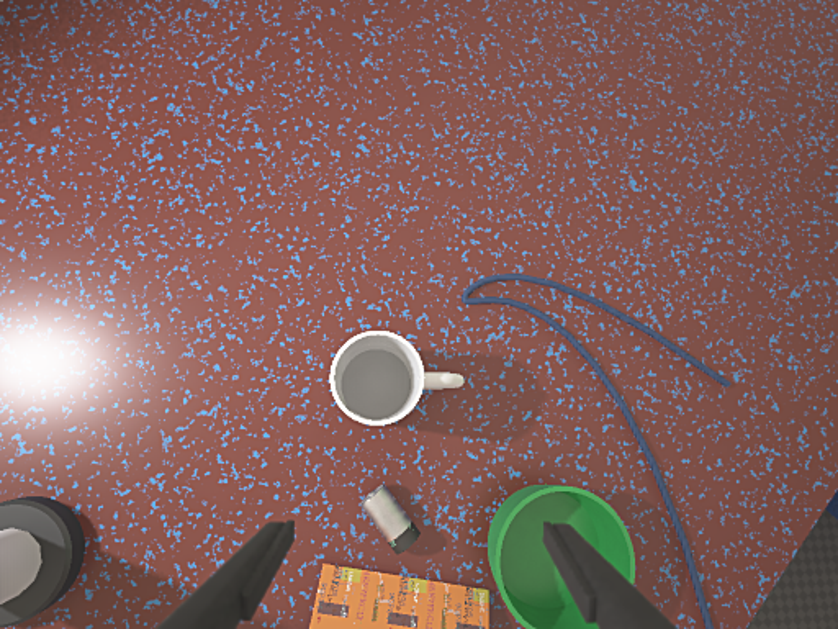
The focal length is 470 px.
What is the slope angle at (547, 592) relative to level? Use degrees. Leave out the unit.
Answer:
0
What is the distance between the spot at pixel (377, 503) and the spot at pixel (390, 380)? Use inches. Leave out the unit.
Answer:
4.1
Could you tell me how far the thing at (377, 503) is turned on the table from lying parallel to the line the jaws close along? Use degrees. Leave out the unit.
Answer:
52
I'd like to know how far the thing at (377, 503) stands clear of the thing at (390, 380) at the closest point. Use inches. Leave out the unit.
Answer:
2.0
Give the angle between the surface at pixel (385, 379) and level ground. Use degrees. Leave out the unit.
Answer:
0
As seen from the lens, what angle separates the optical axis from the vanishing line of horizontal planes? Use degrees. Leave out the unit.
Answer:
77
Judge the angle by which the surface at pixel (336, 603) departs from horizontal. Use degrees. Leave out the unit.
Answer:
30
